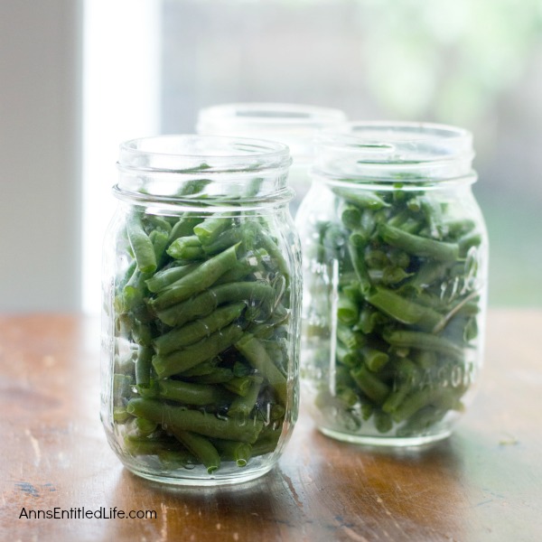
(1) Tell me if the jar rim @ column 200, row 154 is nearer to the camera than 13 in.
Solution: no
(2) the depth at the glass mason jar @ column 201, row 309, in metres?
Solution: ~0.552 m
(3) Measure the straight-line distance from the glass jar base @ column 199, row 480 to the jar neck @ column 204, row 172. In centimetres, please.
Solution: ~12.5 cm
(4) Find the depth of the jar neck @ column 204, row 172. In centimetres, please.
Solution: ~55.5 cm
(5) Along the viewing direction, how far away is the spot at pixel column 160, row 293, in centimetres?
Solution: ~55.0 cm
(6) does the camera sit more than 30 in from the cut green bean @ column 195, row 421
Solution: no
